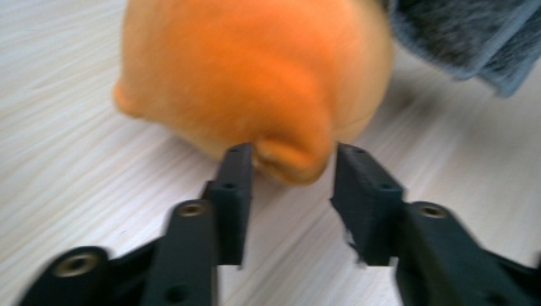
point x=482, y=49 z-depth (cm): 11.8
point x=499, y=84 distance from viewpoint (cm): 12.7
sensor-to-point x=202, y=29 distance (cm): 11.0
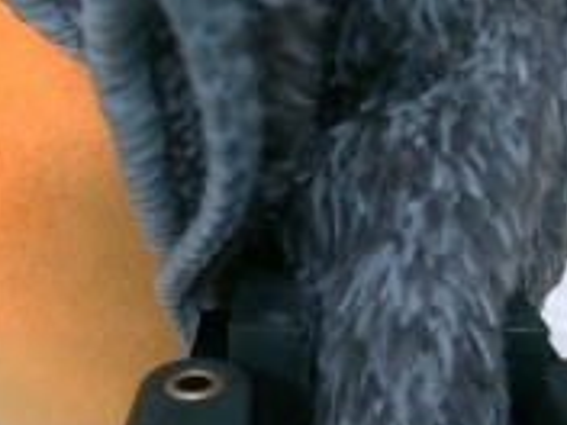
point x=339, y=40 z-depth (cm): 8.0
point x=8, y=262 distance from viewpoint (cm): 11.6
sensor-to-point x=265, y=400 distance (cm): 7.5
